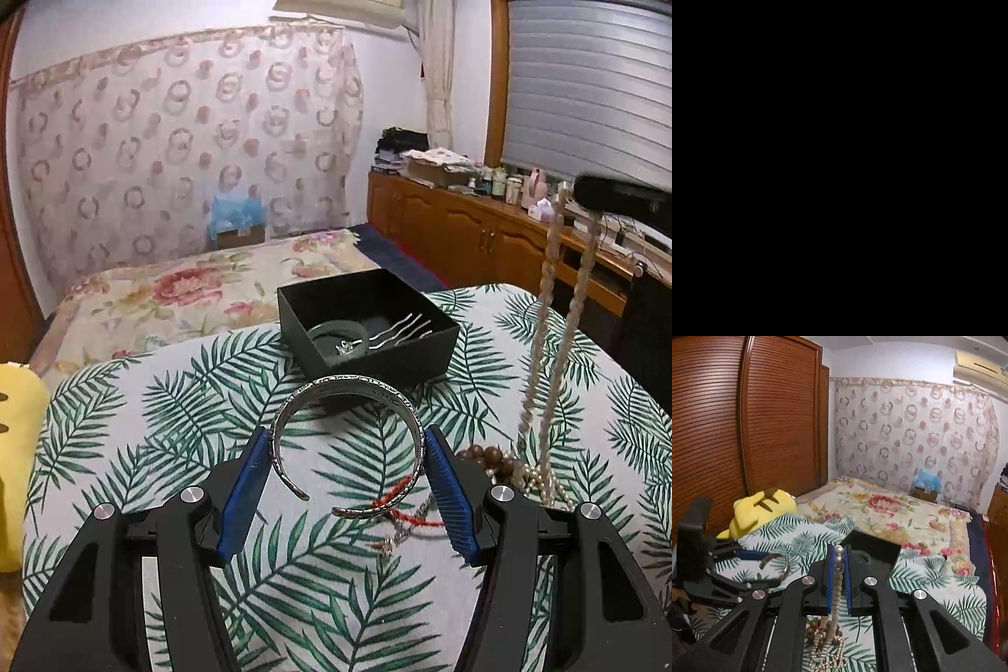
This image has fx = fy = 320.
Question: Compute the depth of the silver hair comb @ column 403, row 331 in camera coordinates.
Answer: I'd estimate 322 mm.

Question: From where this photo was taken, how far away is the floral bed @ column 203, row 290?
Answer: The floral bed @ column 203, row 290 sits about 1032 mm away.

Question: Which object has the greater depth, pixel column 369, row 123 or the wooden cabinet @ column 478, row 228?
Answer: Pixel column 369, row 123, by depth.

Question: Now determine: pixel column 250, row 484 or pixel column 218, row 231, which is farther from the camera?
Answer: The farther one is pixel column 218, row 231.

Question: Need depth of pixel column 272, row 83 from the camera.
Answer: The camera is 1501 mm from pixel column 272, row 83.

